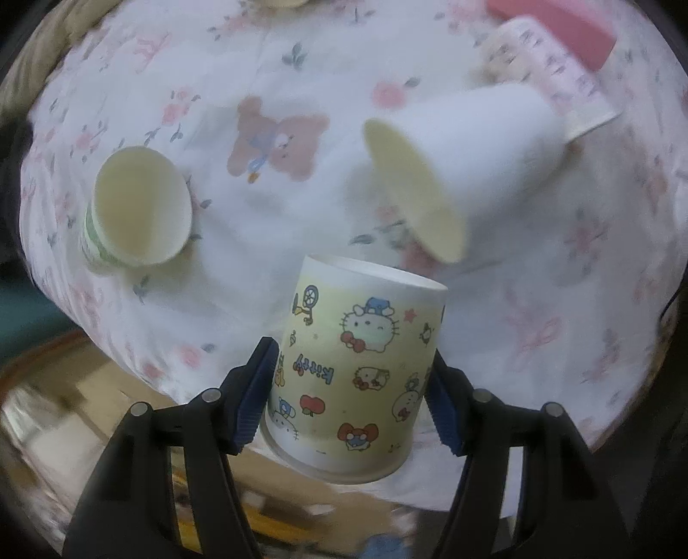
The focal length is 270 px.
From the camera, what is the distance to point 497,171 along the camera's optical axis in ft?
0.221

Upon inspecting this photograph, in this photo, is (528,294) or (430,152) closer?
(430,152)

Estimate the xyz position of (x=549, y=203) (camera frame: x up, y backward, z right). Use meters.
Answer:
(0.044, -0.121, 0.123)

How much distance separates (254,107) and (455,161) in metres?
0.124

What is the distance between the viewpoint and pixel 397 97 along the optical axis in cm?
12.0

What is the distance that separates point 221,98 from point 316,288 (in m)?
0.142

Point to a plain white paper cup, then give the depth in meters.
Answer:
(468, 150), 0.068 meters

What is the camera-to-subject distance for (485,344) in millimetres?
140

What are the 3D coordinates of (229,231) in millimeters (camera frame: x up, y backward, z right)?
(26, -144, -68)

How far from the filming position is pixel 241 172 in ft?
0.448

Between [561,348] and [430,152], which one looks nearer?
[430,152]

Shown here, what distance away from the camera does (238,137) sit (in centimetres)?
13.2

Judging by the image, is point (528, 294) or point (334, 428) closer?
point (334, 428)

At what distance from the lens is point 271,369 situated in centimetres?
9.9

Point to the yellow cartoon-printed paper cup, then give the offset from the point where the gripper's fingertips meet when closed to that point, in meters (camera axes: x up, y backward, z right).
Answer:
(356, 369), offset (0.008, 0.058, 0.003)

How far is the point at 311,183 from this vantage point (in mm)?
134

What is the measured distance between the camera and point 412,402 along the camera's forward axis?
81mm

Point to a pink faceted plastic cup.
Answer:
[554,26]

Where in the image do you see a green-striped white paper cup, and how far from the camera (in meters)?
[135,212], 0.114 meters

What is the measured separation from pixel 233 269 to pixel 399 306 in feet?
0.366

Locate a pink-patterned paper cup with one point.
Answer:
[554,81]

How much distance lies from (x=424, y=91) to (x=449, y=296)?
0.383ft
